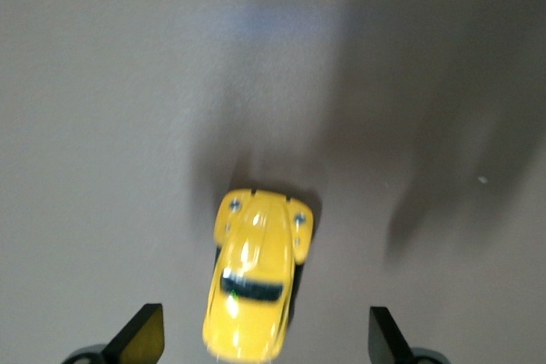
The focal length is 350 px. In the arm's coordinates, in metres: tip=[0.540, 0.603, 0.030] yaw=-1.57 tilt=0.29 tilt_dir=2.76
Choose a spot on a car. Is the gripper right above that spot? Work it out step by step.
Car: at (252, 275)
Going straight down, the gripper lands at: (269, 313)
Error right in the picture ≈ -0.007 m
Error up in the picture ≈ 0.020 m
Picture right, in the arm's axes = (cos(yaw), sin(yaw)) = (cos(-1.57), sin(-1.57)) = (0.001, -1.000)
Picture up, in the arm's axes = (-sin(yaw), cos(yaw)) = (1.000, 0.001)
Move = error right × picture right + error up × picture up = -0.007 × (0.001, -1.000) + 0.020 × (1.000, 0.001) = (0.020, 0.007) m
New position = tip + move = (0.540, 0.603) + (0.020, 0.007) = (0.560, 0.610) m
Length of the move = √(0.020² + 0.007²) = 0.021 m
Lined up (within 0.02 m)? 0.021 ≥ 0.02, so no
